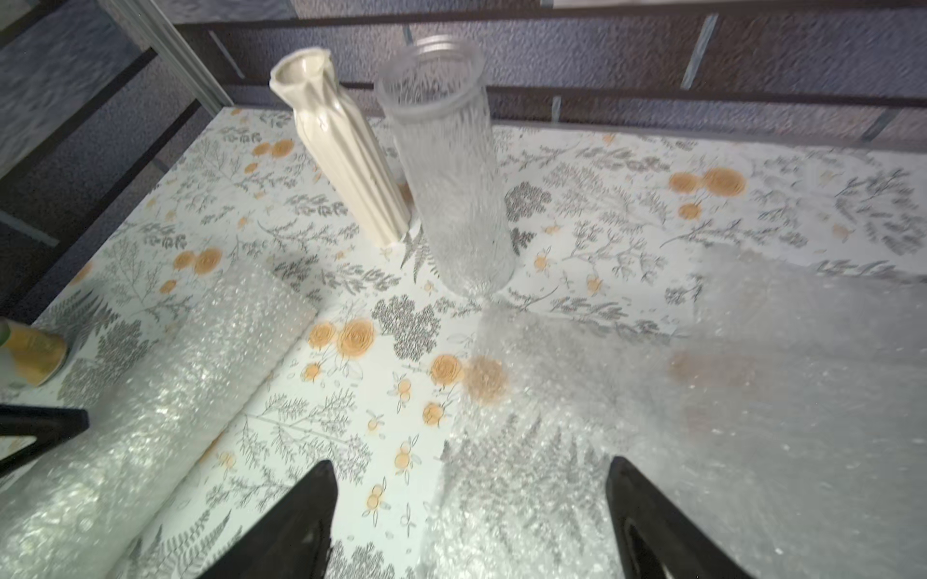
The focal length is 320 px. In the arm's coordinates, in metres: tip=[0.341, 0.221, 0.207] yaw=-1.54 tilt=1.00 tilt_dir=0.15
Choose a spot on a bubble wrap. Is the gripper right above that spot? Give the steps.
Bubble wrap: pixel (82, 503)
Where the gripper would land: (511, 488)
Error right in the picture: about -0.314 m
Error up in the picture: about -0.012 m
Picture right, in the arm's axes = (cos(yaw), sin(yaw)) = (cos(-1.54), sin(-1.54)) = (0.031, -1.000)
Picture up, in the arm's axes = (-sin(yaw), cos(yaw)) = (1.000, 0.031)
Move = error right * picture right + error up * picture up = -0.314 * (0.031, -1.000) + (-0.012) * (1.000, 0.031) = (-0.022, 0.314) m
Target = tip + move = (0.341, 0.221) + (-0.022, 0.314) = (0.319, 0.535) m
Distance to move = sqrt((-0.022)^2 + 0.314^2) = 0.315 m
Lined up (within 0.02 m)? 0.315 >= 0.02, so no
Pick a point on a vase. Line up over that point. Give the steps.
Vase: pixel (333, 129)
Where the gripper would land: (511, 488)
Error right in the picture: about -0.129 m
Error up in the picture: about 0.249 m
Picture right, in the arm's axes = (cos(yaw), sin(yaw)) = (cos(-1.54), sin(-1.54)) = (0.031, -1.000)
Picture up, in the arm's axes = (-sin(yaw), cos(yaw)) = (1.000, 0.031)
Move = error right * picture right + error up * picture up = -0.129 * (0.031, -1.000) + 0.249 * (1.000, 0.031) = (0.245, 0.137) m
Target = tip + move = (0.341, 0.221) + (0.245, 0.137) = (0.586, 0.358) m
Distance to move = sqrt(0.245^2 + 0.137^2) = 0.281 m
Already lined up (within 0.02 m)? 0.281 >= 0.02, so no
